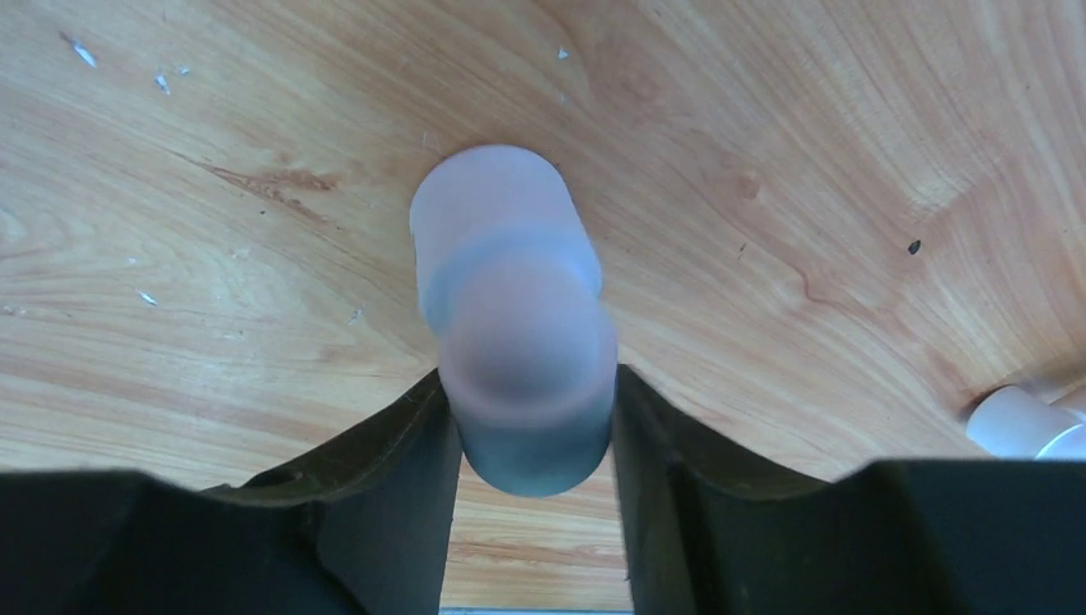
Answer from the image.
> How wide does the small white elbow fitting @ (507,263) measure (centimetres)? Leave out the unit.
3.2
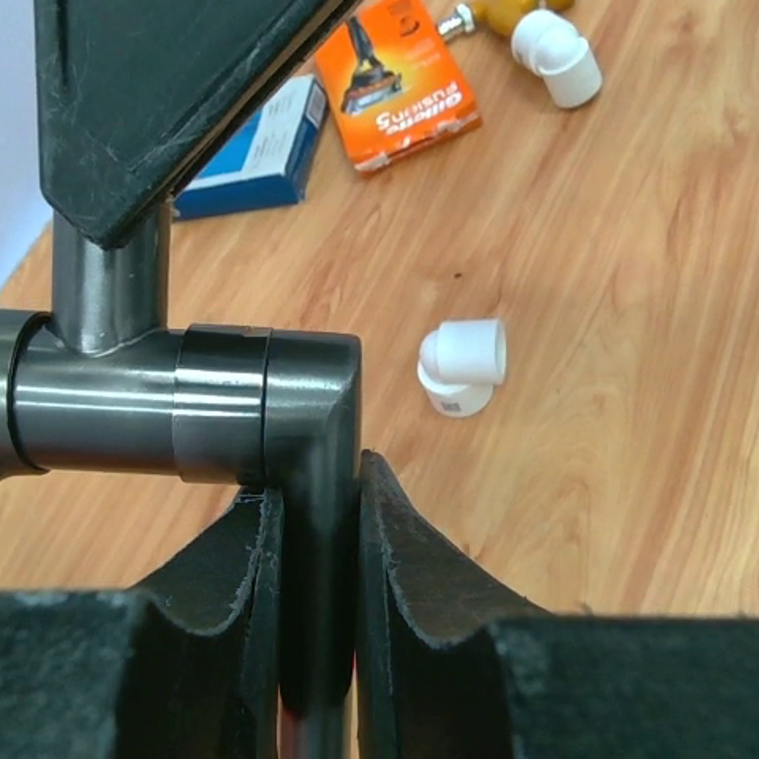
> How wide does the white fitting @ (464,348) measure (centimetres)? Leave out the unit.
4.4
